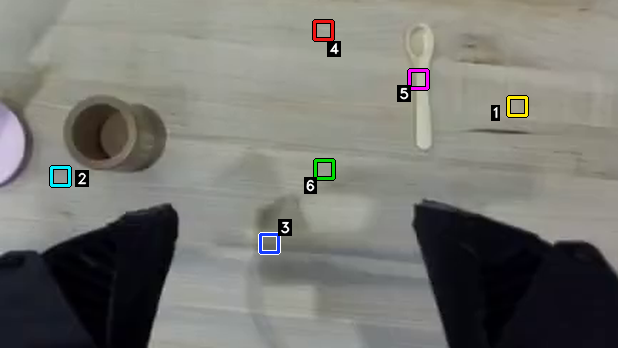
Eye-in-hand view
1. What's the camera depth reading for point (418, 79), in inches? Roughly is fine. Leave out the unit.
18
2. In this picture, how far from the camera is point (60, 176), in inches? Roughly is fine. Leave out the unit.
18
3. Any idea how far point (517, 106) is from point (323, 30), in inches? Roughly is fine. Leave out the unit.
7
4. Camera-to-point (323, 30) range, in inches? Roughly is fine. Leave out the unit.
18
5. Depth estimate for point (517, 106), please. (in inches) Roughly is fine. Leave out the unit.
18
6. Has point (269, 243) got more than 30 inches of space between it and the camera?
no
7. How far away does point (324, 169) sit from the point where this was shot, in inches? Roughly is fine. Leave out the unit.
18
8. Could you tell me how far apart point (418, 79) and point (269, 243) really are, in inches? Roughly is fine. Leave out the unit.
8
